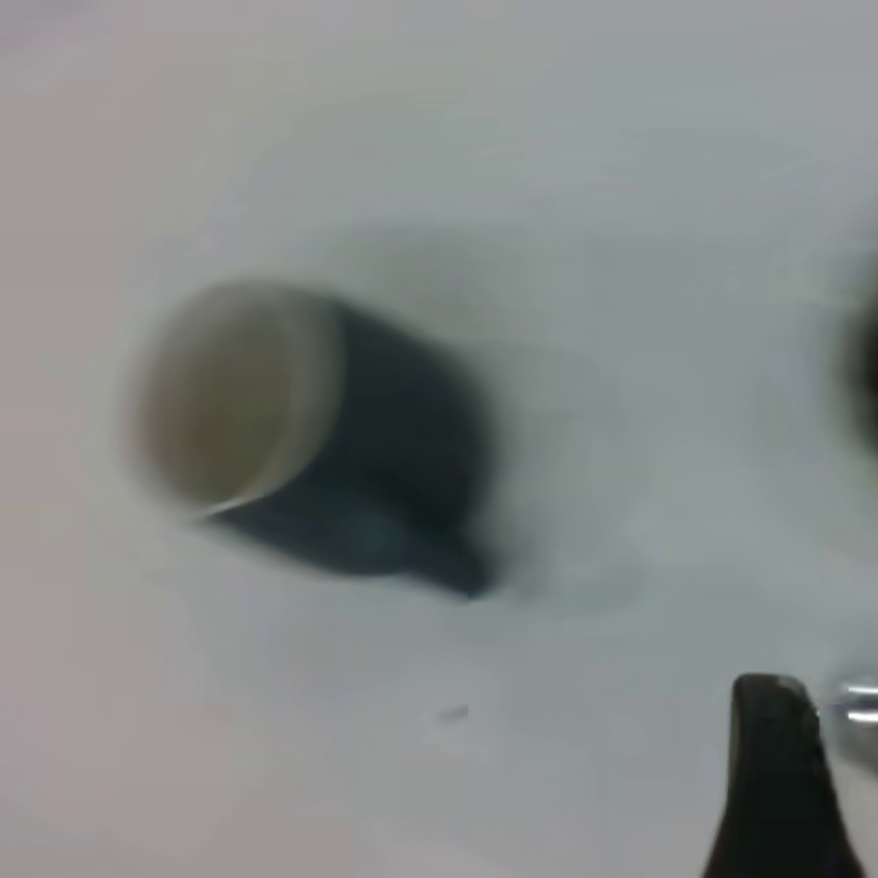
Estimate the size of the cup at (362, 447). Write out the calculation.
True size ≈ 11.4 cm
Endpoints: (153, 360), (482, 498)
Apparent size = sqrt((482 - 153)^2 + (498 - 360)^2) = 357 px
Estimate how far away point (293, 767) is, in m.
0.398
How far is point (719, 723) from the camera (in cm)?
33.3
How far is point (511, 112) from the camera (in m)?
0.422
